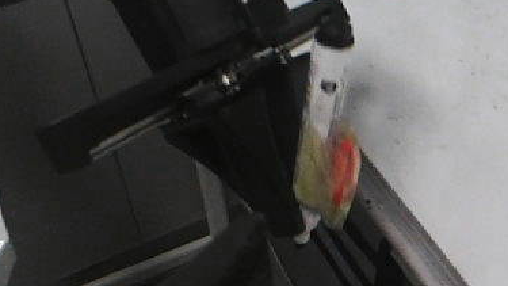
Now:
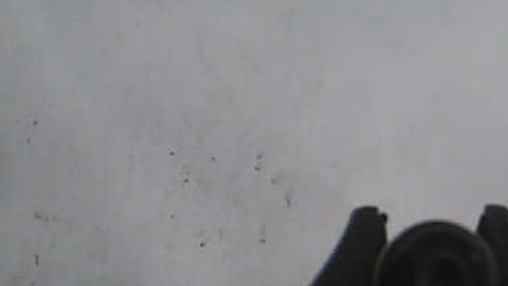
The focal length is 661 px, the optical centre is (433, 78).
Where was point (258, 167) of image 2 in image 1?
out of view
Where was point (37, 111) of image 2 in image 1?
[370, 58]
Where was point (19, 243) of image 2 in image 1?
[384, 135]
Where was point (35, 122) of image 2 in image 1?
[372, 65]
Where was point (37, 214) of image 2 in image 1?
[389, 116]
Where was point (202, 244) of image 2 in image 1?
[494, 106]
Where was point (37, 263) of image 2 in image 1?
[398, 143]
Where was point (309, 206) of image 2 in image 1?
out of view
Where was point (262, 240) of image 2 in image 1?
out of view
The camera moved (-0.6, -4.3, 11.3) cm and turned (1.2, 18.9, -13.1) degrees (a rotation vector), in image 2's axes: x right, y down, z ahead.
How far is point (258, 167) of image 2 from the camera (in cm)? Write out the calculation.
Match in image 1: out of view, so can't triangulate
Depth by eye ≈ 25.0 cm
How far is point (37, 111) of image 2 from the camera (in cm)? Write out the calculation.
Match in image 1: (370, 58)
Lens distortion: small
Corrected for the turn = (370, 58) rotated by (-1.2, -18.9, 13.1) degrees = (142, 29)
Parallax in x = 142 − 37 = 105 px
Pixels from centre = 142 − 433 = -291 px
Depth = (focal length × move right − pixels from centre × move ahead) ÷ parallax = (661 × (-0.6) − (-291) × 11.3) ÷ 105 = (-396.6 − (-3288.3)) ÷ 105 = 2891.7 ÷ 105 = 27.5 cm
